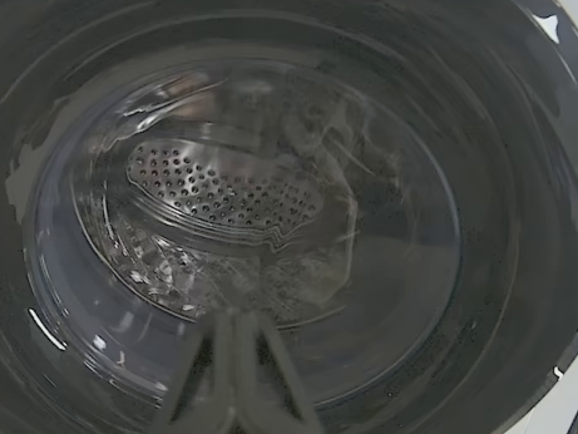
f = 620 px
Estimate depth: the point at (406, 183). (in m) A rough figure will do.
0.40 m

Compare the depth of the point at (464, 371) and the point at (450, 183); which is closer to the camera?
the point at (450, 183)

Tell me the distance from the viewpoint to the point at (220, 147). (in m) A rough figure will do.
0.40 m

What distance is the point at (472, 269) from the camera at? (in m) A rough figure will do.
0.41 m

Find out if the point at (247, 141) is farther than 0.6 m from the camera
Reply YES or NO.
NO

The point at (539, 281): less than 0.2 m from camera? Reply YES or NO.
NO

